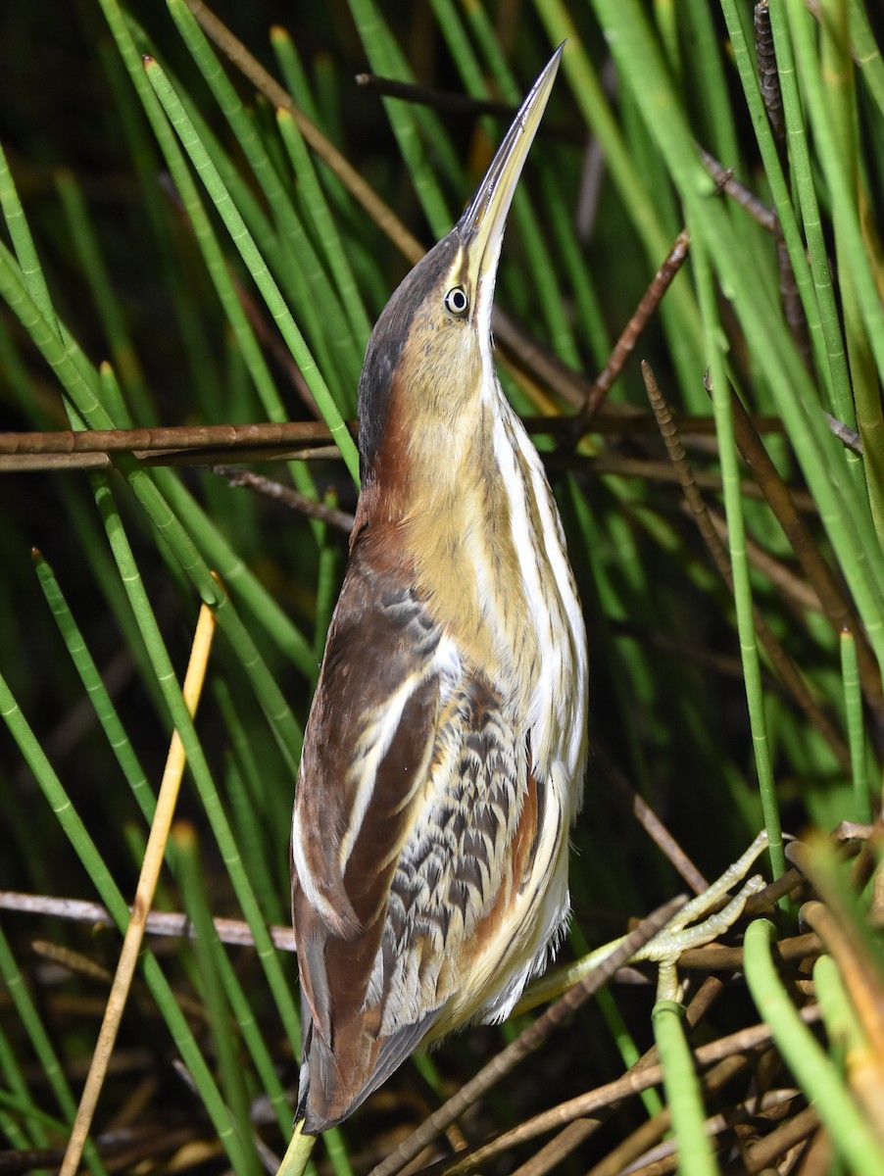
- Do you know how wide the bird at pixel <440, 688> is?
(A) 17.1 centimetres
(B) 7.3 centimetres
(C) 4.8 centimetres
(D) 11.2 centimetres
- B
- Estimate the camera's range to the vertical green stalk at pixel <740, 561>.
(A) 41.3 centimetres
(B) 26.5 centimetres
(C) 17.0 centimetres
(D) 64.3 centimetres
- A
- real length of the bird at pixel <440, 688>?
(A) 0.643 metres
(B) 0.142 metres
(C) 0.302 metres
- C
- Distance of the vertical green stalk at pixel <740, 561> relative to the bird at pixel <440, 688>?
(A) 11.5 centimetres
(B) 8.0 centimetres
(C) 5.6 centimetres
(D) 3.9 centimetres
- A
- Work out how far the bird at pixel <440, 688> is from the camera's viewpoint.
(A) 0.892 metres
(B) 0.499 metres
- B
